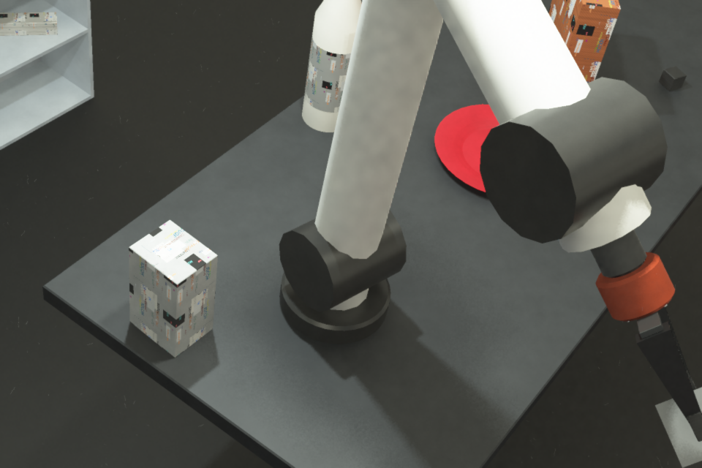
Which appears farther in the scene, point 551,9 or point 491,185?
point 551,9

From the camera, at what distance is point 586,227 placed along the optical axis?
37.12 inches

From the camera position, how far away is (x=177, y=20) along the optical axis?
10.207ft

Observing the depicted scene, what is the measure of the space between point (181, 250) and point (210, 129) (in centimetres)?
153.3

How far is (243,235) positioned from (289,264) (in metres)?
0.161

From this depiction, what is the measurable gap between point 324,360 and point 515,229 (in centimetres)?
49.5

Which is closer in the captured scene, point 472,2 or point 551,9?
point 472,2

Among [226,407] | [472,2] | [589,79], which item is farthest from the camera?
[589,79]

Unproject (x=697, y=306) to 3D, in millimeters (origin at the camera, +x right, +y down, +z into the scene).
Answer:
(815, 171, 2608)

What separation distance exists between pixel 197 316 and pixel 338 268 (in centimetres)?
18.6

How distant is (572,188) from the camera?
0.895 m

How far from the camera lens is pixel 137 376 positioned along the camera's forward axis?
225.9 cm

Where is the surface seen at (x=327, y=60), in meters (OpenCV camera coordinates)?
(-0.034, -0.253, 1.615)

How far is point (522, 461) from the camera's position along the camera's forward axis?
2.241m

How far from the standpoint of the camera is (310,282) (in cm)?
137.4

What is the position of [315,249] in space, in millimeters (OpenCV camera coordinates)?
(-43, 19, 1332)

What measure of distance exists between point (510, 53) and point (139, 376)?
58.89 inches

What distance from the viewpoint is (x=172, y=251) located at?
1311 millimetres

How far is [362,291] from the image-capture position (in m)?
1.392

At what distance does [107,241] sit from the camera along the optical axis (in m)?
1.494

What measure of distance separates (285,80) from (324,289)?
1.714 meters

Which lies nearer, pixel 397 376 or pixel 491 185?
pixel 491 185

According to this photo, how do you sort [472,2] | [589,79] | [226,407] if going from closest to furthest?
[472,2]
[226,407]
[589,79]
